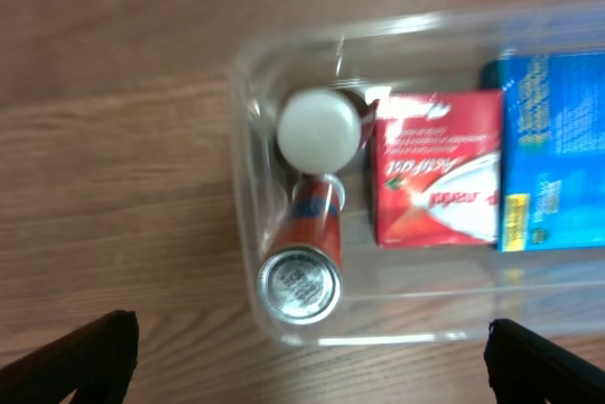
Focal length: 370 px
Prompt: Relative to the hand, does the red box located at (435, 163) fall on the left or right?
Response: right

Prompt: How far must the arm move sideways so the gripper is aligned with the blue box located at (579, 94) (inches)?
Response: 6 inches right

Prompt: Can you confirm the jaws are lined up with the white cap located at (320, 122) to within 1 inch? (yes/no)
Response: no

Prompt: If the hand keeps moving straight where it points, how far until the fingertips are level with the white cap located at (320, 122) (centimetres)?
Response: about 5 centimetres

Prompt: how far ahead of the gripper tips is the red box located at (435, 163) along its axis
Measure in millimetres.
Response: about 124 millimetres

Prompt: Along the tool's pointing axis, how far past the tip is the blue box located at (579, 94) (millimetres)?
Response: about 131 millimetres

